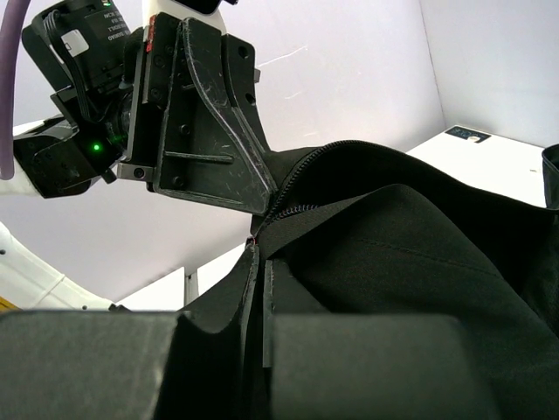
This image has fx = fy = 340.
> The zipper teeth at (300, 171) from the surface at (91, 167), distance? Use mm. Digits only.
204
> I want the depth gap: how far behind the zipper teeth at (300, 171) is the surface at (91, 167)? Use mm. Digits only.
121
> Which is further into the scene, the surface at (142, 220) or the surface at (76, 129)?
surface at (142, 220)
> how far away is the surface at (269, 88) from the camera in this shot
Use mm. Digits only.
712
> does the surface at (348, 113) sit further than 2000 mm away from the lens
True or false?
False.
